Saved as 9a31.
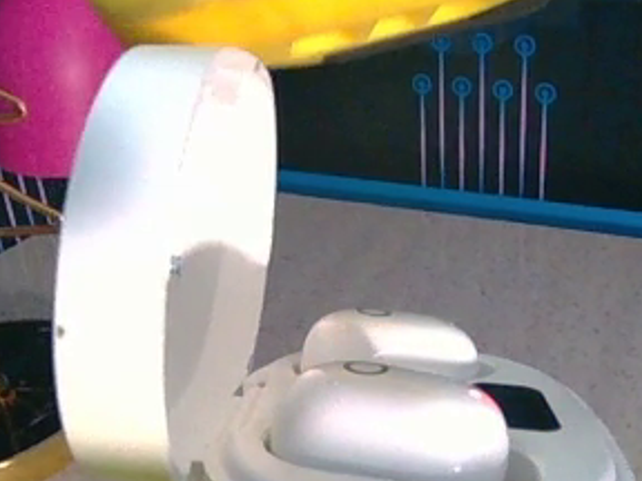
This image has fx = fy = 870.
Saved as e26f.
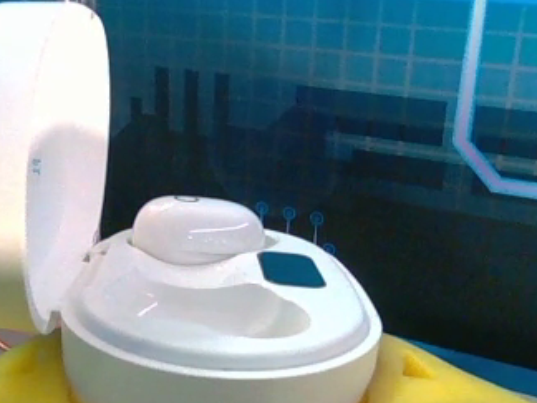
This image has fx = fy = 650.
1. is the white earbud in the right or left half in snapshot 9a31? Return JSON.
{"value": "right"}
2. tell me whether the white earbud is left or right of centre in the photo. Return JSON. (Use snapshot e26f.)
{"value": "left"}
